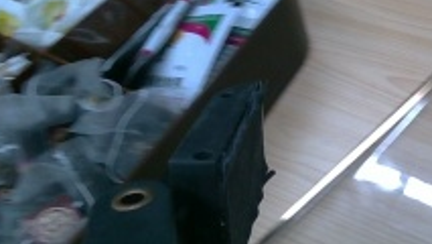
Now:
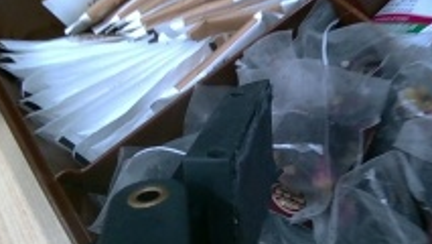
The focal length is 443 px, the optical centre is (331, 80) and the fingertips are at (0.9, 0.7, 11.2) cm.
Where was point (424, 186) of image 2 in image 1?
[97, 150]
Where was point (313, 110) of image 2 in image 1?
[22, 128]
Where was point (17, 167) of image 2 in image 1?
out of view
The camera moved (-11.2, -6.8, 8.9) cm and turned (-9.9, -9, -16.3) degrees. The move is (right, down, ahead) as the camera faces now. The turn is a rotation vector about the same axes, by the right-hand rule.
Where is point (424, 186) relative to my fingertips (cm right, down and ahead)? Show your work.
In image 1: (97, 150)
Lens distortion: small
Without the rotation = (97, 150) rotated by (9.9, 9, 16.3) degrees = (180, 17)
Shift in x = 180 - 424 = -244 px
Pixels from centre = 180 - 331 = -151 px
Depth = (focal length * move right - pixels from centre * move ahead) / shift = (443 * (-11.2) - (-151) * 8.9) / (-244) = (-4961.6 - (-1343.9)) / (-244) = -3617.7 / (-244) = 14.8 cm
Right of the camera = (x - centre x) * depth / focal length = (424 - 331) * 14.8 / 443 = 3.1 cm
Down from the camera = (y - centre y) * depth / focal length = (186 - 80) * 14.8 / 443 = 3.5 cm
Offset = (right, down, depth) - fingertips = (3.1, 3.5, 14.8) - (0.9, 0.7, 11.2) = (2.2, 2.8, 3.6) cm
Between the fingers? no
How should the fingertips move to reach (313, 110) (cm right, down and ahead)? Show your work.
In image 1: (22, 128)
Lens distortion: small
Without the rotation = (22, 128) rotated by (9.9, 9, 16.3) degrees = (122, -21)
Shift in x = 122 - 313 = -191 px
Pixels from centre = 122 - 331 = -209 px
Depth = (focal length * move right - pixels from centre * move ahead) / shift = (443 * (-11.2) - (-209) * 8.9) / (-191) = (-4961.6 - (-1860.1)) / (-191) = -3101.5 / (-191) = 16.2 cm
Right of the camera = (x - centre x) * depth / focal length = (313 - 331) * 16.2 / 443 = -0.7 cm
Down from the camera = (y - centre y) * depth / focal length = (110 - 80) * 16.2 / 443 = 1.1 cm
Offset = (right, down, depth) - fingertips = (-0.7, 1.1, 16.2) - (0.9, 0.7, 11.2) = (-1.6, 0.4, 5.0) cm
Between the fingers? no
